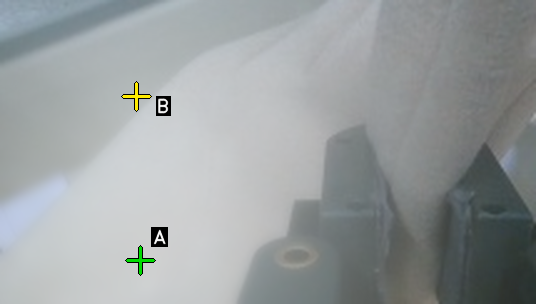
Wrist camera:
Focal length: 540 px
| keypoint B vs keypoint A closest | keypoint A |
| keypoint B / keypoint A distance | 7.0 inches |
